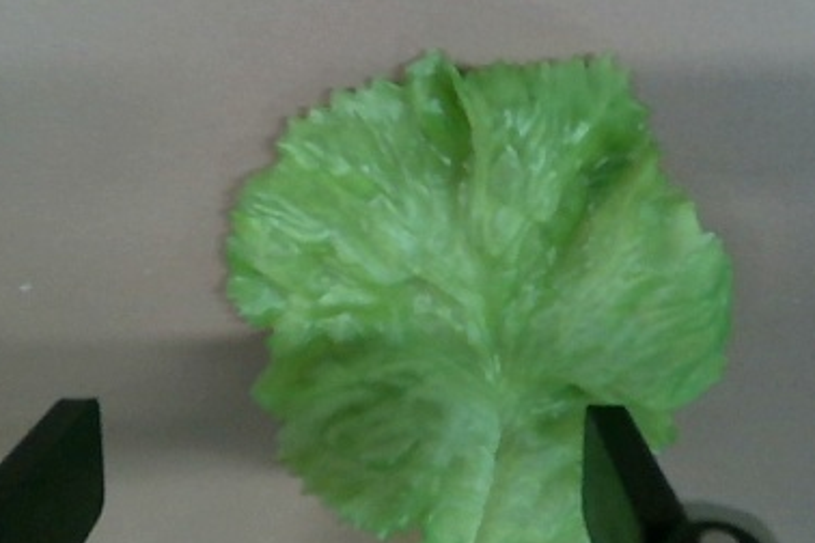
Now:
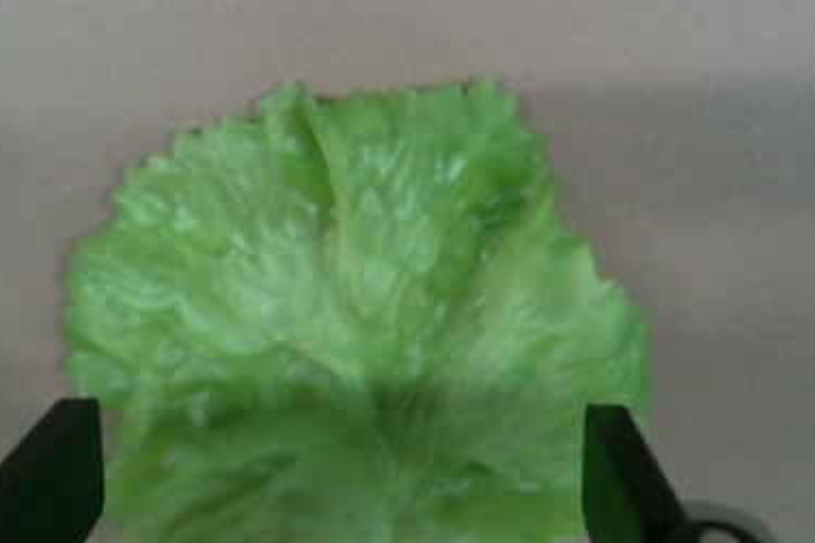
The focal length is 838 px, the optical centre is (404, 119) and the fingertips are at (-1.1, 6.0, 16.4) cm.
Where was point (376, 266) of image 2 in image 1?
[508, 212]
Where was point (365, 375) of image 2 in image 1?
[485, 306]
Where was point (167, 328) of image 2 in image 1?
[319, 258]
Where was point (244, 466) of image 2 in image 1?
[383, 378]
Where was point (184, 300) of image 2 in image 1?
[338, 235]
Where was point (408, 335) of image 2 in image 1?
[524, 273]
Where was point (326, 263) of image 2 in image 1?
[459, 209]
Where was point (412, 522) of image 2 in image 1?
[515, 435]
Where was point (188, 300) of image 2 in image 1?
[341, 235]
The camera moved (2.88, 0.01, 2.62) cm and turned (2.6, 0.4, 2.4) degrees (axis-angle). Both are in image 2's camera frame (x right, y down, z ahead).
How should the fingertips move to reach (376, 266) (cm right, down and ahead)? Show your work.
Match in image 1: (508, 212)
Lens distortion: small
Corrected for the turn = (508, 212) rotated by (-2.6, -0.4, -2.4) degrees = (507, 246)
Parallax in x = 507 - 376 = 131 px
Pixels from centre = 507 - 404 = 103 px
Depth = (focal length * move right - pixels from centre * move ahead) / parallax = (838 * 2.88 - 103 * 2.62) / 131 = (2413.44 - 269.86) / 131 = 2143.58 / 131 = 16.4 cm
Right of the camera = (x - centre x) * depth / focal length = (376 - 404) * 16.4 / 838 = -0.5 cm
Down from the camera = (y - centre y) * depth / focal length = (266 - 119) * 16.4 / 838 = 2.9 cm
Offset = (right, down, depth) - fingertips = (-0.5, 2.9, 16.4) - (-1.1, 6.0, 16.4) = (0.6, -3.1, 0.0) cm
Between the fingers? no
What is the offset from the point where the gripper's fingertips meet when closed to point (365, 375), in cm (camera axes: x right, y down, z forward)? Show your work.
Match in image 1: (485, 306)
Lens distortion: small
Corrected for the turn = (485, 306) rotated by (-2.6, -0.4, -2.4) degrees = (489, 343)
Parallax in x = 489 - 365 = 124 px
Pixels from centre = 489 - 404 = 85 px
Depth = (focal length * move right - pixels from centre * move ahead) / parallax = (838 * 2.88 - 85 * 2.62) / 124 = (2413.44 - 222.7) / 124 = 2190.74 / 124 = 17.7 cm
Right of the camera = (x - centre x) * depth / focal length = (365 - 404) * 17.7 / 838 = -0.8 cm
Down from the camera = (y - centre y) * depth / focal length = (375 - 119) * 17.7 / 838 = 5.4 cm
Offset = (right, down, depth) - fingertips = (-0.8, 5.4, 17.7) - (-1.1, 6.0, 16.4) = (0.3, -0.6, 1.3) cm
Between the fingers? maybe
